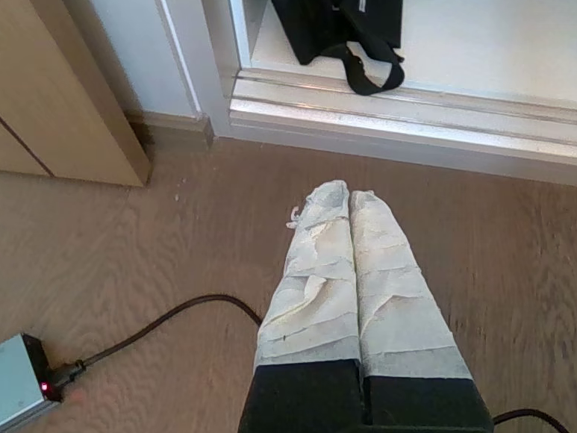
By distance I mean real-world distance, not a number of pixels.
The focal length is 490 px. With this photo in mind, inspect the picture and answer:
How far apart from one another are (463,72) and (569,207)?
0.952 feet

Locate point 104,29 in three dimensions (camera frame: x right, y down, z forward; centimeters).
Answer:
(-24.2, -24.6, 64.0)

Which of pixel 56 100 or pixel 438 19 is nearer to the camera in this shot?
pixel 56 100

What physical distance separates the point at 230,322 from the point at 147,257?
0.173m

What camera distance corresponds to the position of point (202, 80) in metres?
0.728

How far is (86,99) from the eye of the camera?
1.956 feet

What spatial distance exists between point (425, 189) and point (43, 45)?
1.947 feet

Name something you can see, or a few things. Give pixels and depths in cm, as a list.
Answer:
- wood-grain floor (566,303): 72.7 cm
- door track (454,120): 78.9 cm

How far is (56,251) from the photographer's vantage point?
0.786 meters

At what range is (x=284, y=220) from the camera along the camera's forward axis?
79.4 cm

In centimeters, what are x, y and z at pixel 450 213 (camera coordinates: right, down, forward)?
(27.0, -0.5, 79.7)

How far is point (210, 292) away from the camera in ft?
2.457

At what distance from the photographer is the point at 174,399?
2.243ft

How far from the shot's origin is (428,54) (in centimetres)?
84.2

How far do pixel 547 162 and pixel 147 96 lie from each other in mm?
653

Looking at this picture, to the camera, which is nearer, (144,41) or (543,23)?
(144,41)

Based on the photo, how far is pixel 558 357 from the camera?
0.693m
